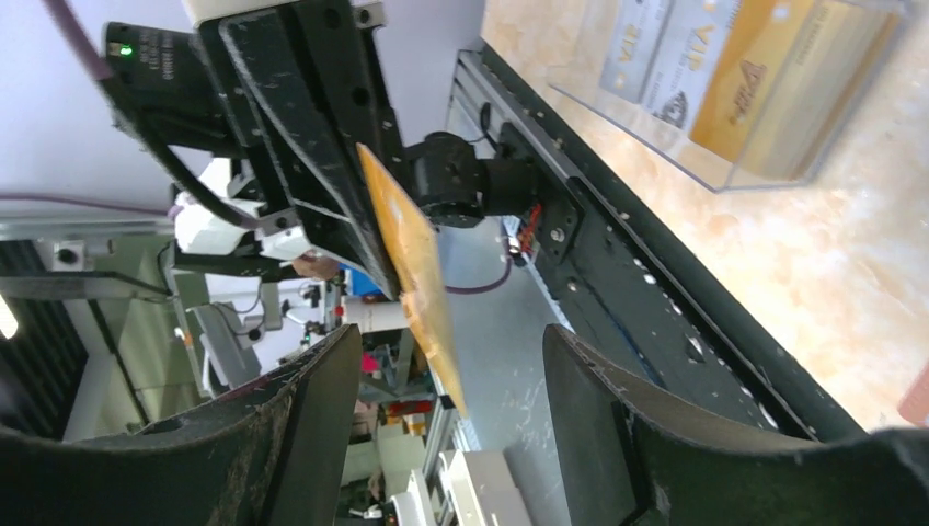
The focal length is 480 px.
Input: Identify whether the yellow card at 408,232 is left or right of the gripper in the image.
Output: left
Input: How far is it, along the gripper's heading, from the fingertips to the yellow card at 408,232, in cm?
Output: 2.6
